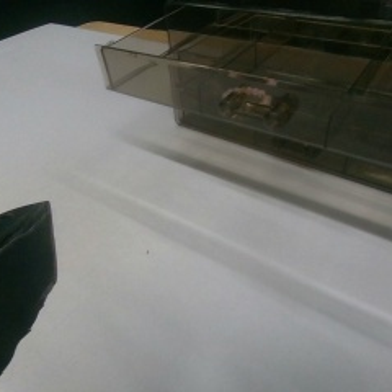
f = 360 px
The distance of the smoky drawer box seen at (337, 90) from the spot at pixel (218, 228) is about 11.0 centimeters.
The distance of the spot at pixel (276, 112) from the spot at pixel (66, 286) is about 14.8 centimeters.
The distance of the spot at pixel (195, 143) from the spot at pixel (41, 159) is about 13.2 centimeters.
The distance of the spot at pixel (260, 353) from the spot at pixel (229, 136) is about 18.1 centimeters.
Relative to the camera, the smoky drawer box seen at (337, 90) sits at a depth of 15.3 centimeters.
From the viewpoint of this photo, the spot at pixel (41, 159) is 30.0 centimeters away.
